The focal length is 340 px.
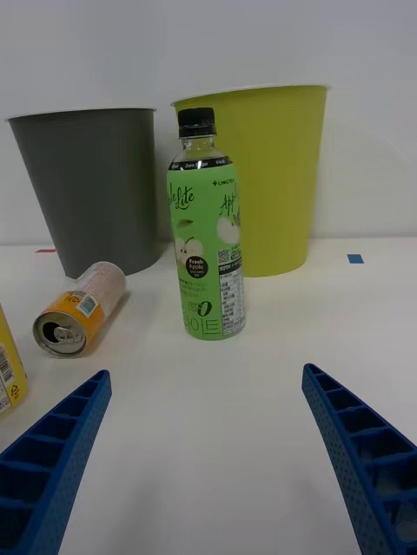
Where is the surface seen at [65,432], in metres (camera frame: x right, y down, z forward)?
(-0.049, 0.054, 0.118)

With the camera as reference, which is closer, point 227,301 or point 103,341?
point 227,301

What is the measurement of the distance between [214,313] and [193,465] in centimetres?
13.8

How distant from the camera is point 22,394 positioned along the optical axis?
279 mm

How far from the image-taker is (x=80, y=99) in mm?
569

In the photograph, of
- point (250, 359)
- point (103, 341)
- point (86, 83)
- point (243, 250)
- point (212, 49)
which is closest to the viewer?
point (250, 359)

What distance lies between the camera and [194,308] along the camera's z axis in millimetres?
325

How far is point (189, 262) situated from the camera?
11.97 inches

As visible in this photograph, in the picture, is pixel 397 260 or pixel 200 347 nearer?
pixel 200 347

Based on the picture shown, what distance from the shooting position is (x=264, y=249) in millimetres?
450

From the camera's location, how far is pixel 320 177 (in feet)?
1.837

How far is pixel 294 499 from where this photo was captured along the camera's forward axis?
18.8 cm

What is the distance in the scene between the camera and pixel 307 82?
507 millimetres

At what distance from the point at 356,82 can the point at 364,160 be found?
11.4 cm

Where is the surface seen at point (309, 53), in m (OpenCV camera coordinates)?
(0.149, -0.329, 0.491)

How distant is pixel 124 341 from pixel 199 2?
0.491 m

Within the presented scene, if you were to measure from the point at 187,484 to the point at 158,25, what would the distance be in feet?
1.949
